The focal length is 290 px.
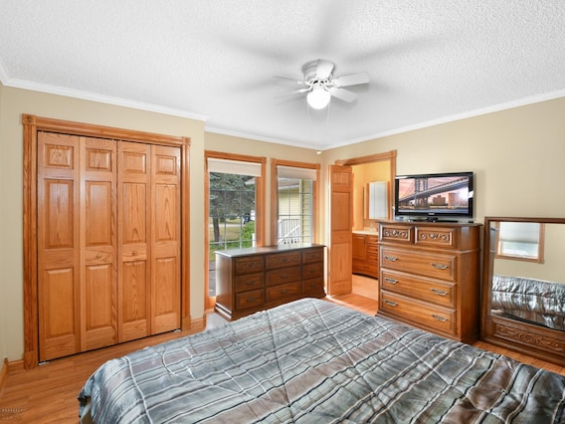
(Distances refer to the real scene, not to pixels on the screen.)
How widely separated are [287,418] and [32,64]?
2.98 metres

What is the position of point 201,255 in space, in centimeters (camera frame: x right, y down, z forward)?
(-99, 53, 360)

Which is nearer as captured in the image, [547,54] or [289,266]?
[547,54]

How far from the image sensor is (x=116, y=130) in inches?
119

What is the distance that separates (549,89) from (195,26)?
10.3ft

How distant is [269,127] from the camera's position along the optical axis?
4055mm

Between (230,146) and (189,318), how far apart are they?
239cm

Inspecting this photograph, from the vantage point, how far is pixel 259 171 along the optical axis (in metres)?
4.57

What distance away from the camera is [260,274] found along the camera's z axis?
3916 mm

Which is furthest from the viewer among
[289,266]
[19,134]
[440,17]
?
[289,266]

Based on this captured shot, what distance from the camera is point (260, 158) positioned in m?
4.56

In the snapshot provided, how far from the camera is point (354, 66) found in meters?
2.26

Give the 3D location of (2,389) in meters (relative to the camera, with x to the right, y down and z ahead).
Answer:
(-2.21, 1.40, 2.31)

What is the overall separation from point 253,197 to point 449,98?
9.48 feet

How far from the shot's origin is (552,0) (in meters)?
1.54

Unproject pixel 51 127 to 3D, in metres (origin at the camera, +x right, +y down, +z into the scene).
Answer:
(-2.14, -0.78, 2.71)

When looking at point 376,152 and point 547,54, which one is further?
point 376,152

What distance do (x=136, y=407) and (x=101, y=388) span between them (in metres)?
0.37

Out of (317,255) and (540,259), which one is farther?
(317,255)

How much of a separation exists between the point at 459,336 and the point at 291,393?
99.3 inches

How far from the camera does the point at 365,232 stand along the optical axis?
21.1 feet

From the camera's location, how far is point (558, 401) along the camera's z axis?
3.97 ft

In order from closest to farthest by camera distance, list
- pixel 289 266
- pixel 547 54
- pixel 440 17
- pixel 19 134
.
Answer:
pixel 440 17
pixel 547 54
pixel 19 134
pixel 289 266
